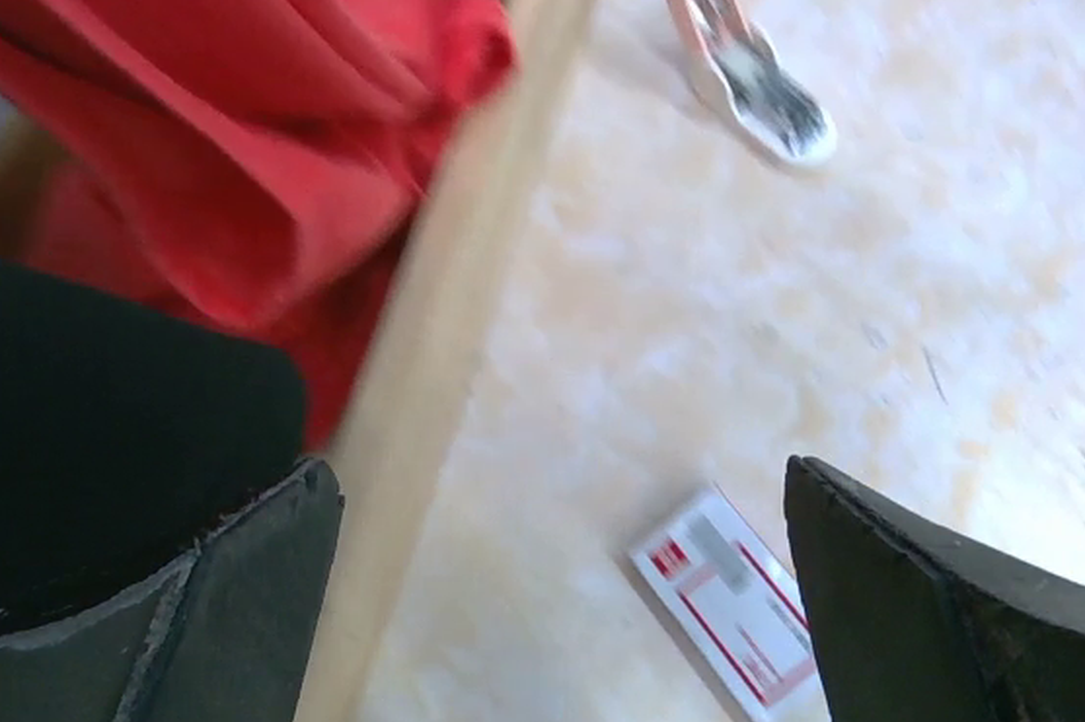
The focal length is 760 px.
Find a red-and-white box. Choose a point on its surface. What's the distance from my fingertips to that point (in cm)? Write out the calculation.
Where the fingertips would meet: pixel (561, 478), depth ≈ 14.9 cm
Red-and-white box: pixel (727, 604), depth ≈ 24.4 cm
Forward = object depth − fingertip depth = 24.4 − 14.9 = 9.5 cm
Right of the fingertips ≈ 5.4 cm
Down from the fingertips ≈ 5.3 cm
Total distance = √(forward² + right² + down²) = √(9.5² + 5.4² + 5.3²) = 12.1 cm
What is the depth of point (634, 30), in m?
0.351
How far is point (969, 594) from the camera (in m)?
0.082
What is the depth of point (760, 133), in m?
0.307
